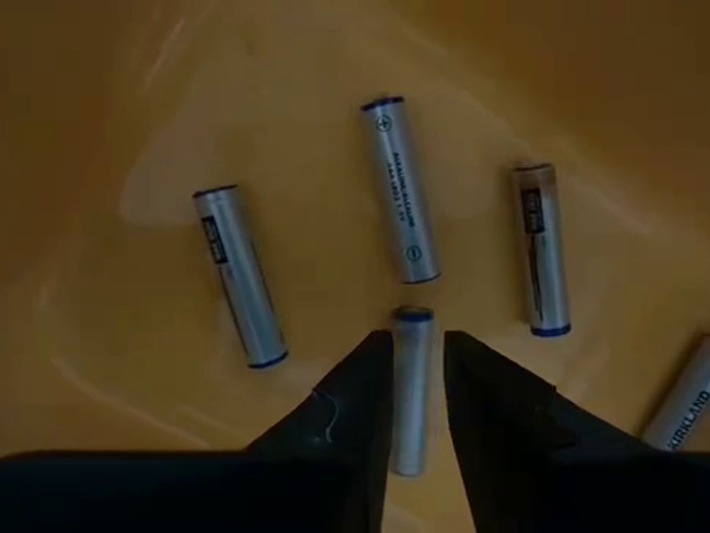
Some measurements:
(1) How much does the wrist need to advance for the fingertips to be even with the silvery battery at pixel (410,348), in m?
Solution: 0.015 meters.
